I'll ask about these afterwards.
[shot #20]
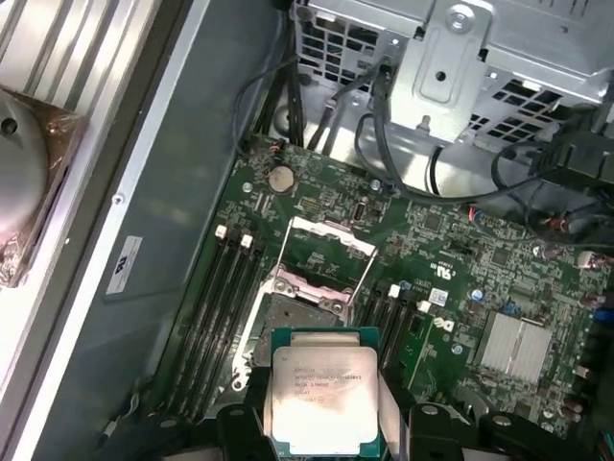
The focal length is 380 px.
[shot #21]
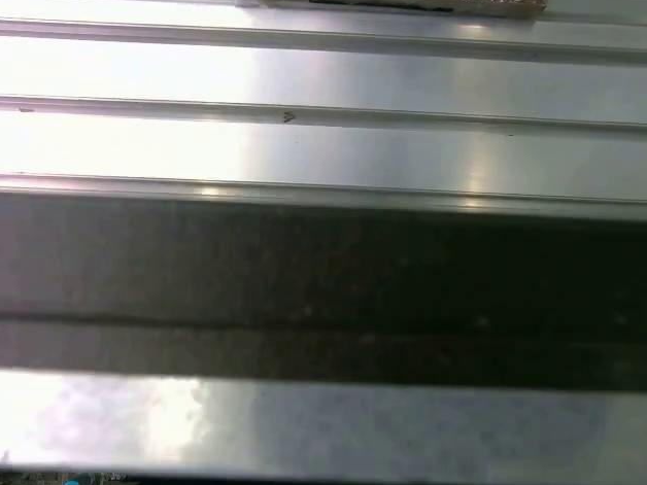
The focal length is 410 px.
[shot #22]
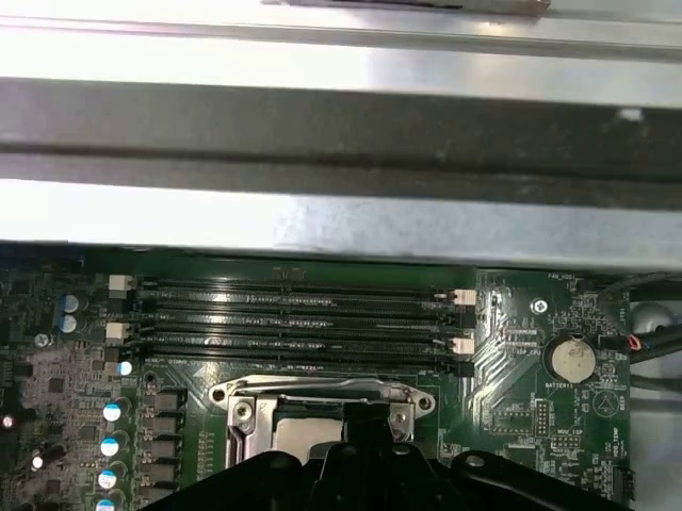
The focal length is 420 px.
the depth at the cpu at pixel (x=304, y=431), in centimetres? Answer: 18.4cm
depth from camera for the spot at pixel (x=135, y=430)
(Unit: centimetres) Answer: 19.1cm
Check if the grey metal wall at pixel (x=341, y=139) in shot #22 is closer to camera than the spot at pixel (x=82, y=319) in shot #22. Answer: yes
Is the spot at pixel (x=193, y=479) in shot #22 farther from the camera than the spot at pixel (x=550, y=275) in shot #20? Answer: no
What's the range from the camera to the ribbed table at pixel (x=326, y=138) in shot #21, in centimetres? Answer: 20.9cm
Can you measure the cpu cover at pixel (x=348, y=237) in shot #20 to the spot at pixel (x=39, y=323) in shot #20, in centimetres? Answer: 20.6cm
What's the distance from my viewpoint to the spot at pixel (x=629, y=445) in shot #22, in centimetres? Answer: 19.4cm
